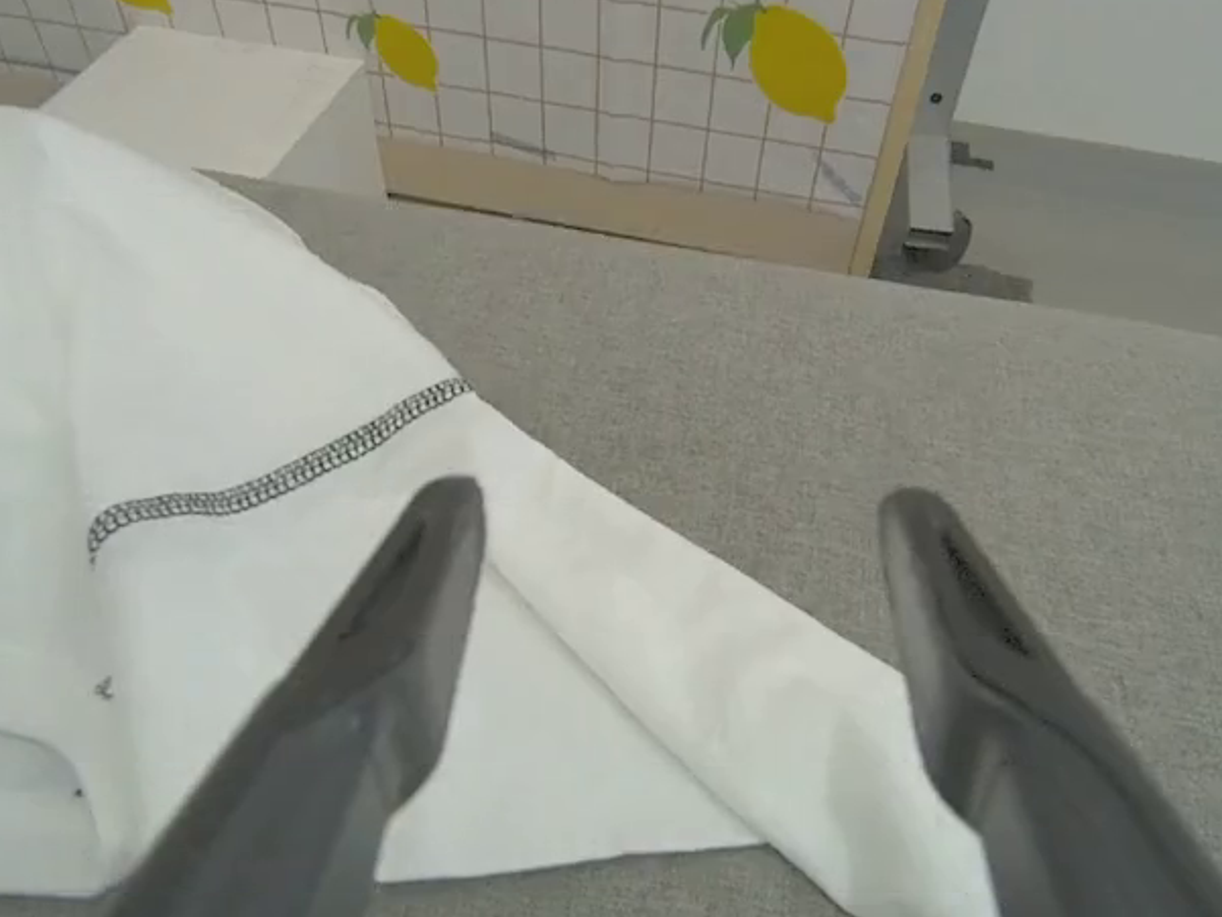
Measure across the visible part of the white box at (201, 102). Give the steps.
Actual span: about 24.6 cm
Edges: (72, 81), (375, 131)
Span in pixels = sqrt((375 - 72)^2 + (131 - 81)^2) = 307 px
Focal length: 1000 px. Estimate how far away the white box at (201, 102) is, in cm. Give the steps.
Depth = focal length * actual span / span in pixels = 1000 * 24.6 / 307 = 80.1 cm
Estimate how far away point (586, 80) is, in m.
0.833
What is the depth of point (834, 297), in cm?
37.0
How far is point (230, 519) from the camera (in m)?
0.250
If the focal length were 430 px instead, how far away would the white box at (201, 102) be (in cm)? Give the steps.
Depth = focal length * actual span / span in pixels = 430 * 24.6 / 307 = 34.5 cm
